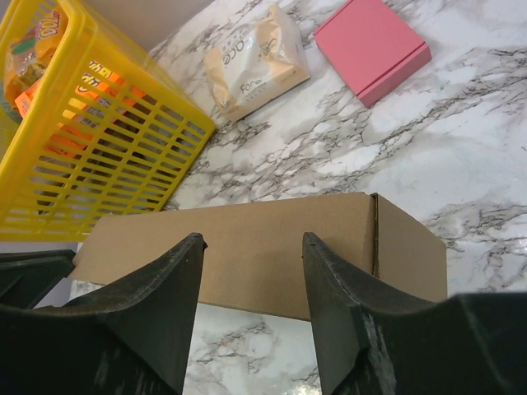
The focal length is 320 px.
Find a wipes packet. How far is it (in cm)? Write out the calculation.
Position in the image: (260, 62)
Edges: (210, 89), (300, 36)
Size in the image = sqrt((300 - 210)**2 + (89 - 36)**2) = 104 px
True size ~ 14.3 cm
Distance = focal length * true size / size in the image = 320 * 14.3 / 104 = 44.0 cm
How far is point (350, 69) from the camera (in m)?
0.361
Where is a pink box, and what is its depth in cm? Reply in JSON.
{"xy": [372, 48], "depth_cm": 35.0}
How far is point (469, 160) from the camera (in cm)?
29.0
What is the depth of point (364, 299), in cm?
7.5
